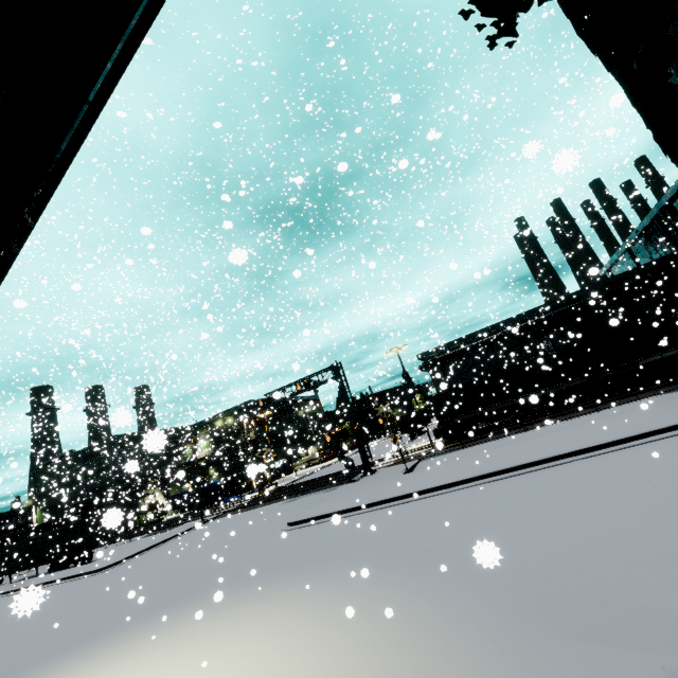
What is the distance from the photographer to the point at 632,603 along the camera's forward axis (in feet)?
15.7

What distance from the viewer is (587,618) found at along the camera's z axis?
4.80 meters

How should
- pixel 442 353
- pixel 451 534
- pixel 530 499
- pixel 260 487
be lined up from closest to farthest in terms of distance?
pixel 451 534, pixel 530 499, pixel 260 487, pixel 442 353

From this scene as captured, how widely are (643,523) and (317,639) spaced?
6822 millimetres

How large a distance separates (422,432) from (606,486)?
4298cm

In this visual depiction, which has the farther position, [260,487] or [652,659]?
[260,487]

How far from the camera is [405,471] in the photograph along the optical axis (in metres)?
21.7

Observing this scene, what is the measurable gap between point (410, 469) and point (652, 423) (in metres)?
12.9

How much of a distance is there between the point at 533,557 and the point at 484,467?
866 centimetres

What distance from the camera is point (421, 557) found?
8617mm

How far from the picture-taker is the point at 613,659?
13.2ft

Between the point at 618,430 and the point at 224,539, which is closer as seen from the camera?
the point at 618,430

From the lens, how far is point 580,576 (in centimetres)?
577

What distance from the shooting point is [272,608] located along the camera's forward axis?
28.0 ft

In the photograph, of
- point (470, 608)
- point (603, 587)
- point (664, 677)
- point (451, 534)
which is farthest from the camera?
point (451, 534)

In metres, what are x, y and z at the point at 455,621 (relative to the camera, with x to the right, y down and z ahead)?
(1.94, 4.73, 5.68)

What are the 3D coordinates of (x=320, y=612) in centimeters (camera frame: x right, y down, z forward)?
(-41, 607, 752)

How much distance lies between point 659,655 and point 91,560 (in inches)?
1781

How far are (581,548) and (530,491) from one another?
4.56 meters

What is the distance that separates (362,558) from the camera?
32.3 feet

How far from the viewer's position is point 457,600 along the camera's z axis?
6.26m

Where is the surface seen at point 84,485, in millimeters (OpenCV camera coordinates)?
(-42463, 24454, 56500)

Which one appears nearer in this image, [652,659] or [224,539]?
[652,659]
